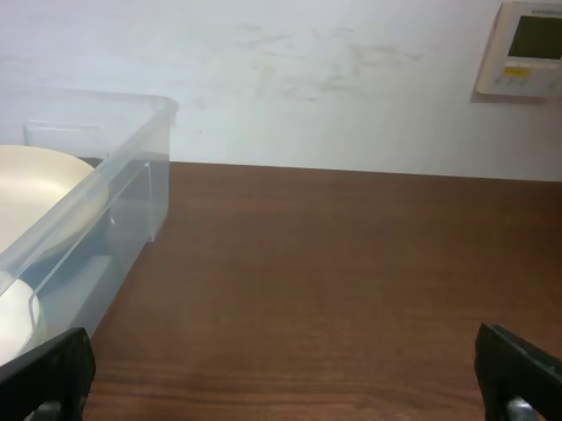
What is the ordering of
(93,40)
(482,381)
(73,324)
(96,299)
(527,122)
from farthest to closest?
(527,122), (93,40), (96,299), (73,324), (482,381)

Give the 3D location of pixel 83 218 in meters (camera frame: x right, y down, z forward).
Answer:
(-0.126, 0.005, 0.239)

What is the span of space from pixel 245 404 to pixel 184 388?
0.147 feet

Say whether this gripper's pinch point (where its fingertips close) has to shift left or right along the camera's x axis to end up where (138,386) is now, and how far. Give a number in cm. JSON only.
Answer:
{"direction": "left", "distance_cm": 9.9}

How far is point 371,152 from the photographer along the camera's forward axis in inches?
24.63

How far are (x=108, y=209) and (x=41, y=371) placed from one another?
22.5cm

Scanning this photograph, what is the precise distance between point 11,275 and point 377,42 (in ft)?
1.731

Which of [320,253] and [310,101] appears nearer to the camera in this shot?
[320,253]

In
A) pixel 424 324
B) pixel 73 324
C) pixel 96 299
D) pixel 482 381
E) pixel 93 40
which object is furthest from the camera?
pixel 93 40

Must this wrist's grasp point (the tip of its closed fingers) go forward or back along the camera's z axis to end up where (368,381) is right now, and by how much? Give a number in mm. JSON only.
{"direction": "forward", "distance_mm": 189}

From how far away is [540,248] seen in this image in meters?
0.465

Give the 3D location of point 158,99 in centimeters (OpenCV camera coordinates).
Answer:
(-13.4, -12.1, 41.3)

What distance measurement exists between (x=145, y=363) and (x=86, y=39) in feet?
1.514

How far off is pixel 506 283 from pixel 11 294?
0.431 meters

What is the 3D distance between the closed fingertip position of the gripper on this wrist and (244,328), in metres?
0.237

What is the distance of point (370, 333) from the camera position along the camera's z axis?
0.325 metres

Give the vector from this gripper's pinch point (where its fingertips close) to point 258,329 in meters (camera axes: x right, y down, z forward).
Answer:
(-0.018, 0.066, 0.226)

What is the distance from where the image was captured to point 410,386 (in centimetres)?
28.3

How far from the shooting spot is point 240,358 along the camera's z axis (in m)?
0.293

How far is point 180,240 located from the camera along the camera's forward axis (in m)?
0.424

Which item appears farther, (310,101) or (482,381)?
(310,101)

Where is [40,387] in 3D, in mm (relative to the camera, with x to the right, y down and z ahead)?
(-49, 36, 77)

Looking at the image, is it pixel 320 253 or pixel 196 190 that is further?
pixel 196 190

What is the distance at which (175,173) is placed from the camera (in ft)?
1.902

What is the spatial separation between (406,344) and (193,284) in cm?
19.8

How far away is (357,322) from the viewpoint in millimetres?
336

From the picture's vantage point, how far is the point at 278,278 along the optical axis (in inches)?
14.94
